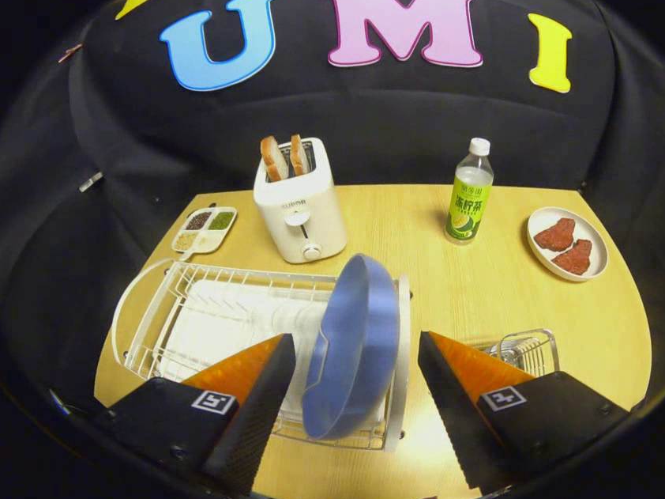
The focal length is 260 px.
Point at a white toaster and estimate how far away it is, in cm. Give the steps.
Pixel: (298, 203)
Opposite edges: (260, 211), (335, 192)
Size in pixels = sqrt((335 - 260)^2 + (211 - 192)^2) = 77 px
Physical size: about 11.4 cm
Depth = focal length * physical size / size in pixels = 260 * 11.4 / 77 = 38.5 cm
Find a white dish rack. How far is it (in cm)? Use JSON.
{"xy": [221, 308], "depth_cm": 38.2}
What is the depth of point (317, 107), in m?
0.52
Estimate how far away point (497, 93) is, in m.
0.47
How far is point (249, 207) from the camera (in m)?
0.60
